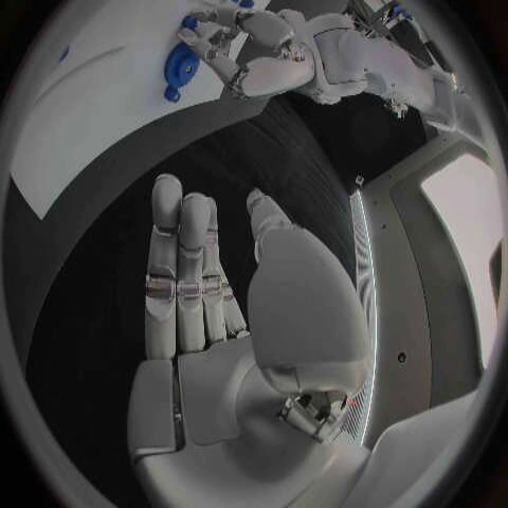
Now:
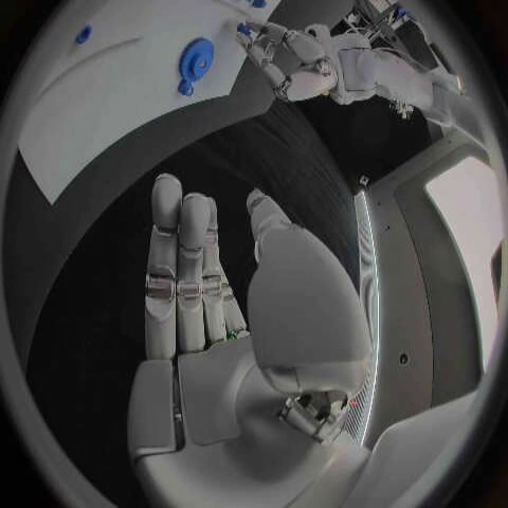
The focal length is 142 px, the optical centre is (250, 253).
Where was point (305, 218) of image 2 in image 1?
[300, 219]
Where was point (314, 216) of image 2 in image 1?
[310, 217]
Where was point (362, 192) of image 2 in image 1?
[358, 191]
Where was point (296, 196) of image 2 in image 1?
[292, 197]
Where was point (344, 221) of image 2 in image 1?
[340, 221]
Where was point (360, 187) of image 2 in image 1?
[355, 187]
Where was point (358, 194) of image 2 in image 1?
[353, 193]
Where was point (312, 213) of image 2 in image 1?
[308, 214]
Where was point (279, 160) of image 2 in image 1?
[274, 161]
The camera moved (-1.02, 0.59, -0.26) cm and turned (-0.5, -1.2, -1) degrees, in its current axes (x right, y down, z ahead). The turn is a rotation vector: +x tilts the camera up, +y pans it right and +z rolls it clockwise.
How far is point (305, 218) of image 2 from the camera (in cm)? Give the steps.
Match in image 1: (300, 219)
Lens distortion: too large to triangulate
Estimated depth ≈ 118.0 cm
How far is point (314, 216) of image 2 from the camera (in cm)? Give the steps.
Match in image 1: (310, 217)
Lens distortion: too large to triangulate
Estimated depth ≈ 127.8 cm
